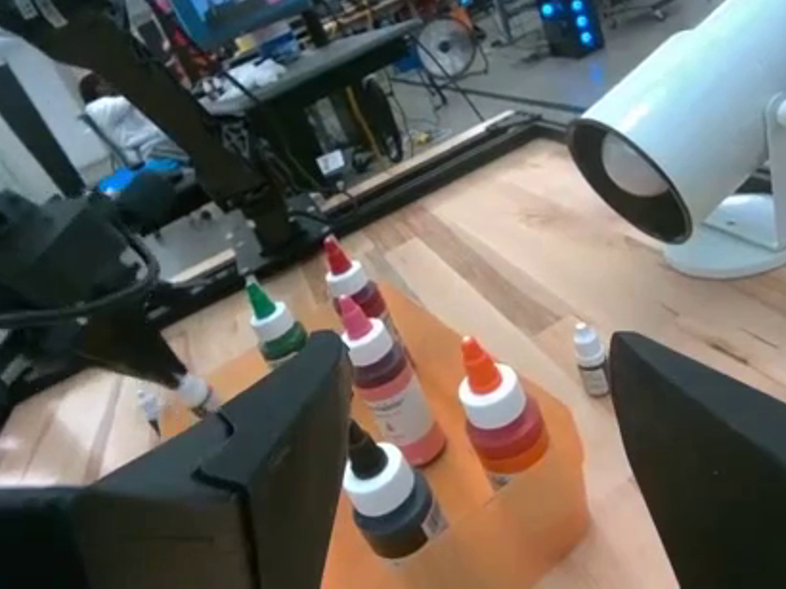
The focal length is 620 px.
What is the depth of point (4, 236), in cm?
32.7
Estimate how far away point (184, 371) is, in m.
0.41
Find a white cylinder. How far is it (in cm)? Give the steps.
Position in the image: (685, 108)
Edges: (658, 49), (764, 159)
Apparent size = √((764 − 658)² + (159 − 49)²) = 153 px
True size ≈ 9.7 cm
Distance from the camera = focal length × true size / apparent size = 620 × 9.7 / 153 = 39.3 cm
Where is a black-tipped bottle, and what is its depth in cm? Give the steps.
Position in the image: (396, 513)
Edges: (353, 501), (413, 471)
Apparent size = √((413 − 353)² + (501 − 471)²) = 67 px
True size ≈ 2.7 cm
Distance from the camera = focal length × true size / apparent size = 620 × 2.7 / 67 = 25.0 cm
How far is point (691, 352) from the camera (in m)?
0.39
